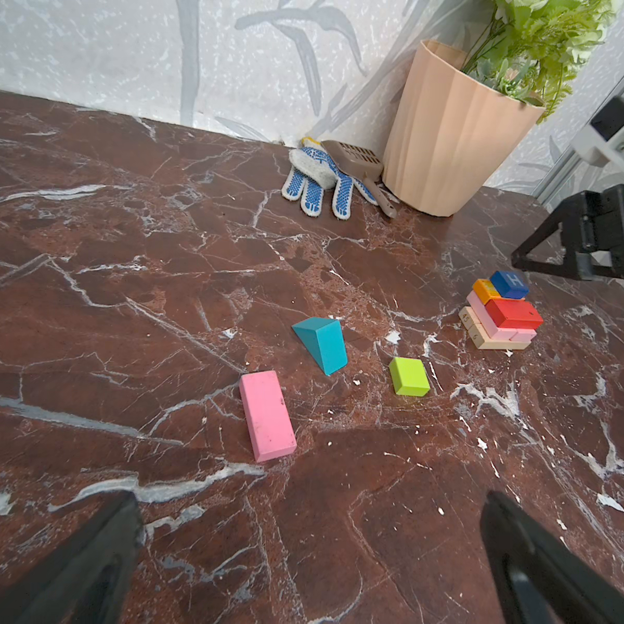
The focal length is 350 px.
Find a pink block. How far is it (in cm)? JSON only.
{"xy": [267, 415], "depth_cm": 26.3}
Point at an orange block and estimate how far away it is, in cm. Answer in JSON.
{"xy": [483, 290], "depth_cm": 41.5}
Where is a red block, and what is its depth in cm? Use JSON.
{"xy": [514, 315], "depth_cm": 39.6}
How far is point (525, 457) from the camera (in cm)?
33.2
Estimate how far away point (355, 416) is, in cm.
30.3
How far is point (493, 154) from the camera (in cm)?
49.9
